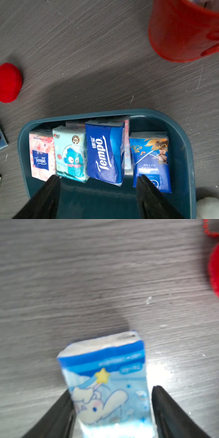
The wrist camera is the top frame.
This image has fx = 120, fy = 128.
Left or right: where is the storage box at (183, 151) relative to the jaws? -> Right.
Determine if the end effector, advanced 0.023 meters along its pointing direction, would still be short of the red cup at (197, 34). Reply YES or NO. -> YES.
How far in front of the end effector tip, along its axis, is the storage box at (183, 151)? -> 0.034 meters.
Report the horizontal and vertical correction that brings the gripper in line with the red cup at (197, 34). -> Right: 0.071 meters and up: 0.094 meters.
